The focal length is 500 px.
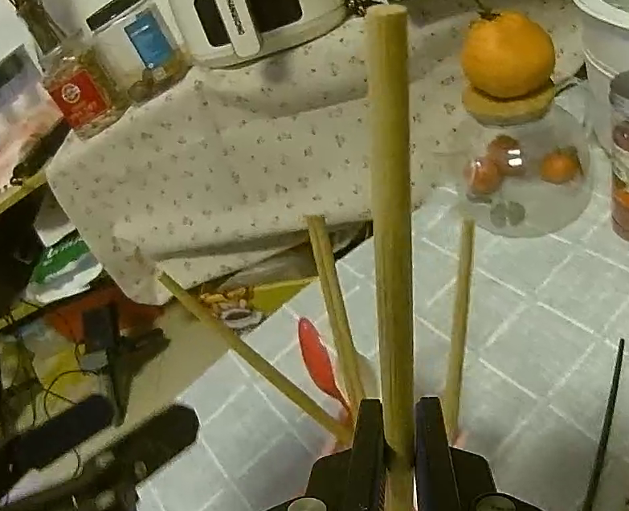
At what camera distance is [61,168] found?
685mm

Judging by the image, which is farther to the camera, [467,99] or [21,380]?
[21,380]

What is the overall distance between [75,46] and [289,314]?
19.51 inches

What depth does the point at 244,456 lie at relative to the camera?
0.394 meters

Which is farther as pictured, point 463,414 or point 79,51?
point 79,51

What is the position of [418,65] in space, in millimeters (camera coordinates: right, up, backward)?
(127, 247, -597)

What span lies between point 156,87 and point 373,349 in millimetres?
484

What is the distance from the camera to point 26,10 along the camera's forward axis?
2.263 ft

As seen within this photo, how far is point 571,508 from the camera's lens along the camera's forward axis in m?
0.259

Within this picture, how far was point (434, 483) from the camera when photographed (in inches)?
3.29

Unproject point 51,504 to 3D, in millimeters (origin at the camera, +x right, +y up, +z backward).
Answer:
(-82, -71, -119)

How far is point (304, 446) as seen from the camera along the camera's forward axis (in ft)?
1.241

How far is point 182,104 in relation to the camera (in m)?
0.638

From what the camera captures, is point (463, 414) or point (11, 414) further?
point (11, 414)

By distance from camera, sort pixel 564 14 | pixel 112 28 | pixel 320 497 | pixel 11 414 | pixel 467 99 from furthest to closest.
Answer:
pixel 11 414 → pixel 112 28 → pixel 564 14 → pixel 467 99 → pixel 320 497

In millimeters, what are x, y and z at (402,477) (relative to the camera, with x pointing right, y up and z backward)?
(19, -53, -108)

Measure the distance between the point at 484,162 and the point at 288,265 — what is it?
0.408 meters

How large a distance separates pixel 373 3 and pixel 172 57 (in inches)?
11.22

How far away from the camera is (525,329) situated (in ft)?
1.202

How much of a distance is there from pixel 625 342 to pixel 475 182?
0.195 meters

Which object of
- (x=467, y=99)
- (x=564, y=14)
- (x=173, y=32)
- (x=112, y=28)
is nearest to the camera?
(x=467, y=99)

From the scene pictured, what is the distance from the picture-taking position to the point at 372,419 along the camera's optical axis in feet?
0.355

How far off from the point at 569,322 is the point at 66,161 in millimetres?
698
